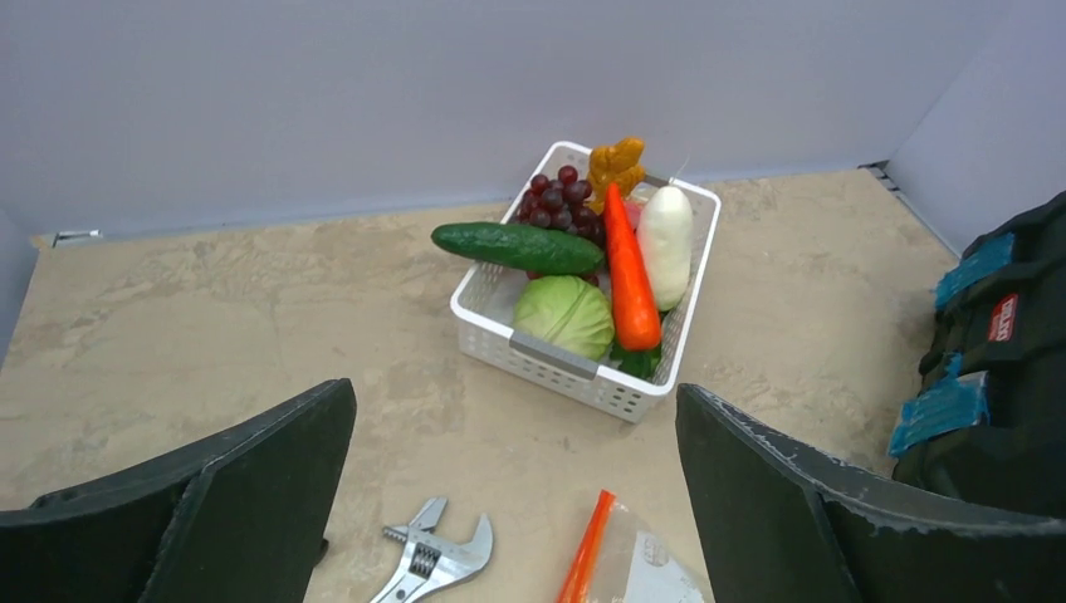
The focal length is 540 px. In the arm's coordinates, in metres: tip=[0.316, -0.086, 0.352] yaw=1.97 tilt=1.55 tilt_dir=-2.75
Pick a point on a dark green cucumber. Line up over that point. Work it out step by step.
Dark green cucumber: pixel (516, 245)
Where the gripper would land: below the image
Gap right in the image ≈ 0.011 m
Gap up in the image ≈ 0.284 m
Image right, in the arm's axes = (cos(yaw), sin(yaw)) = (cos(1.97), sin(1.97)) = (-0.389, 0.921)
Image up, in the arm's axes = (-sin(yaw), cos(yaw)) = (-0.921, -0.389)
Move = gap right × image right + gap up × image up = 0.011 × (-0.389, 0.921) + 0.284 × (-0.921, -0.389) = (-0.266, -0.100) m
New position = tip + move = (0.316, -0.086) + (-0.266, -0.100) = (0.050, -0.186) m
Length of the move = √((-0.266)² + (-0.100)²) = 0.284 m
Lined up already (within 0.02 m)? 0.284 ≥ 0.02, so no
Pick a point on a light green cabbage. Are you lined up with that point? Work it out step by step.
Light green cabbage: pixel (565, 307)
Where the gripper would land: below the image
Gap right in the image ≈ 0.060 m
Gap up in the image ≈ 0.242 m
Image right, in the arm's axes = (cos(yaw), sin(yaw)) = (cos(1.97), sin(1.97)) = (-0.389, 0.921)
Image up, in the arm's axes = (-sin(yaw), cos(yaw)) = (-0.921, -0.389)
Move = gap right × image right + gap up × image up = 0.060 × (-0.389, 0.921) + 0.242 × (-0.921, -0.389) = (-0.246, -0.039) m
New position = tip + move = (0.316, -0.086) + (-0.246, -0.039) = (0.070, -0.125) m
Length of the move = √((-0.246)² + (-0.039)²) = 0.249 m
Lined up (within 0.02 m)? 0.249 ≥ 0.02, so no
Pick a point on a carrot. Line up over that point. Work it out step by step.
Carrot: pixel (637, 329)
Where the gripper would land: below the image
Gap right in the image ≈ 0.131 m
Gap up in the image ≈ 0.234 m
Image right, in the arm's axes = (cos(yaw), sin(yaw)) = (cos(1.97), sin(1.97)) = (-0.389, 0.921)
Image up, in the arm's axes = (-sin(yaw), cos(yaw)) = (-0.921, -0.389)
Move = gap right × image right + gap up × image up = 0.131 × (-0.389, 0.921) + 0.234 × (-0.921, -0.389) = (-0.266, 0.030) m
New position = tip + move = (0.316, -0.086) + (-0.266, 0.030) = (0.050, -0.056) m
Length of the move = √((-0.266)² + 0.030²) = 0.268 m
Lined up already (within 0.02 m)? 0.268 ≥ 0.02, so no
